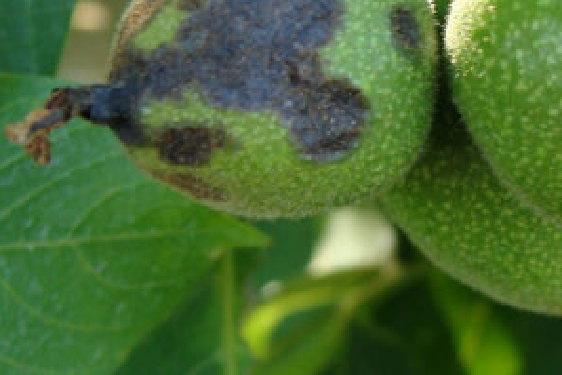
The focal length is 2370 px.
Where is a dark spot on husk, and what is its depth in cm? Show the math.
Position in the image: (260, 59)
Opposite edges: (122, 52), (366, 99)
Size in pixels = √((366 - 122)² + (99 - 52)²) = 248 px
Actual size ≈ 2.2 cm
Depth = focal length · actual size / size in pixels = 2370 · 2.2 / 248 = 21.0 cm
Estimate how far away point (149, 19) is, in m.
0.215
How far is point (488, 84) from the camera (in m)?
0.215
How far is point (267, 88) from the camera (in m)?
0.210
